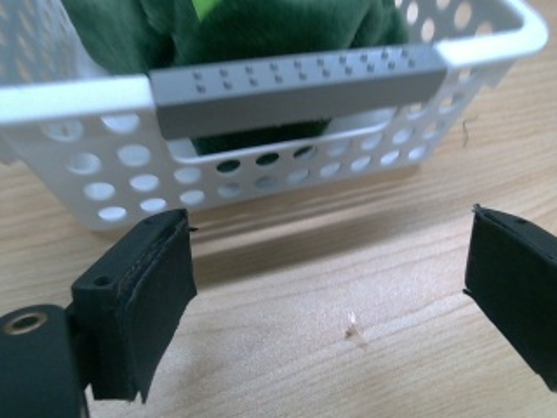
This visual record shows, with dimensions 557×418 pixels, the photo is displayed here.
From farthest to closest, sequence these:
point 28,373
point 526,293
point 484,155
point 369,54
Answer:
point 484,155
point 369,54
point 526,293
point 28,373

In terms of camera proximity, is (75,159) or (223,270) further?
(223,270)

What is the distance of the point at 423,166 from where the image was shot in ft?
0.602

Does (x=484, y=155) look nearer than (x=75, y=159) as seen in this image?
No

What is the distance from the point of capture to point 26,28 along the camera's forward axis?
0.476ft

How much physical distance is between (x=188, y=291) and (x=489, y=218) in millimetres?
77

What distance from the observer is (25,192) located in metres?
0.159

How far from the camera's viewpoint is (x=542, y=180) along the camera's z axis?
185 millimetres

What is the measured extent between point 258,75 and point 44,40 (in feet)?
0.393

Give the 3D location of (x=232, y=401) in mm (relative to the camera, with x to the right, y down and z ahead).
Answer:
(-15, 62, 123)

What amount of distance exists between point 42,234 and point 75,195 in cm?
4.2

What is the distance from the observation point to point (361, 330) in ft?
0.453

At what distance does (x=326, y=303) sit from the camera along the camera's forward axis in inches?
5.61

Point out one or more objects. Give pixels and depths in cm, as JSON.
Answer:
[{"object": "plush", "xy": [270, 26], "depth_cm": 10.5}, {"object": "tiny pale crumb", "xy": [352, 324], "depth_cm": 13.9}]

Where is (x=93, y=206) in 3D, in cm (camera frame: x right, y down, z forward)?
(-6.3, -0.1, 13.0)

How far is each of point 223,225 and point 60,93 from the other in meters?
0.083

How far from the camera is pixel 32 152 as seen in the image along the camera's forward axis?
98 mm

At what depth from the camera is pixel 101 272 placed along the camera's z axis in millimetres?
69
